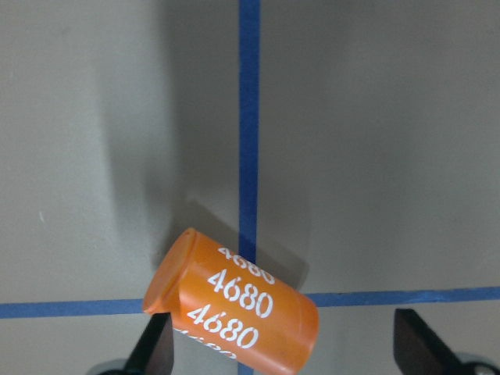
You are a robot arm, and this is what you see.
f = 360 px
### For alignment with the orange cylinder seen at (224, 302), what lateral step should the arm take?
Left by 24 millimetres

